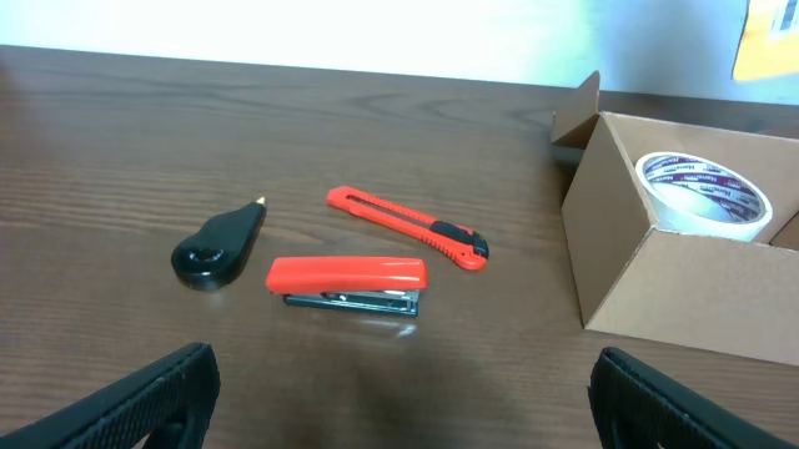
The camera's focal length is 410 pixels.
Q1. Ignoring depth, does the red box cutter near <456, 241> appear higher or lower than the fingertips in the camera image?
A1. higher

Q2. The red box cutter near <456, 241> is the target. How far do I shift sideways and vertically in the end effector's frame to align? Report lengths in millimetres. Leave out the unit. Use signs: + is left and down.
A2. [-42, 79]

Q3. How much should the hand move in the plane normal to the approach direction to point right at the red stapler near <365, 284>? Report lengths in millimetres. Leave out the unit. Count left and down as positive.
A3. [23, 74]

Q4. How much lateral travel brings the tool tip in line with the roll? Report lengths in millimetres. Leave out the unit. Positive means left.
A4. -216

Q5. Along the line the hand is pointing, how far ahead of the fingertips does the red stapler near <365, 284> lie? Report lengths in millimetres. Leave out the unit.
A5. 142

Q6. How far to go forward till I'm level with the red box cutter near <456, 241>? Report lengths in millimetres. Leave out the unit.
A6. 210

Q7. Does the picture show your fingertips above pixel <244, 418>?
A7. yes

